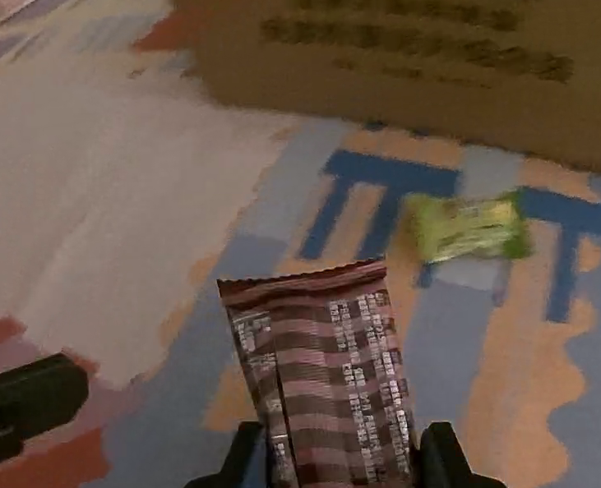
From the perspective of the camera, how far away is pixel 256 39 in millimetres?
226

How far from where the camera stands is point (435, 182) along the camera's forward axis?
21.4 centimetres

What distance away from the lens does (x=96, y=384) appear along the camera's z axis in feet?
0.625

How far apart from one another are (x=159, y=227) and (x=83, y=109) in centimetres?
15.0

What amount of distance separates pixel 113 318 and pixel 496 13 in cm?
19.6

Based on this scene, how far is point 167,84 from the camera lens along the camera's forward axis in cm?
31.2

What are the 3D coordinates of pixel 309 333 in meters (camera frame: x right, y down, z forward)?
(0.002, 0.022, 0.124)

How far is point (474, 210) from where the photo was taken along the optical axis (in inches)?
7.22

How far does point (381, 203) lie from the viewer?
0.702 feet

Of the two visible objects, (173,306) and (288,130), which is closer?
(173,306)

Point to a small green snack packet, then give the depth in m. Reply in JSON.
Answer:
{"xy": [468, 224], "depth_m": 0.182}

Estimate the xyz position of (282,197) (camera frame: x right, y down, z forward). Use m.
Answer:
(-0.008, -0.021, 0.228)

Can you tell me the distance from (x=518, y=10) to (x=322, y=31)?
84mm

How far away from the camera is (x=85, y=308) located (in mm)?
215

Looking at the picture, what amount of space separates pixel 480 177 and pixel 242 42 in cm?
12.8

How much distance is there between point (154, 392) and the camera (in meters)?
0.183

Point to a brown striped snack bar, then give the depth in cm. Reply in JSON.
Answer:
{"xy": [337, 433], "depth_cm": 11.1}

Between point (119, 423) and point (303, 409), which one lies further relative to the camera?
point (119, 423)
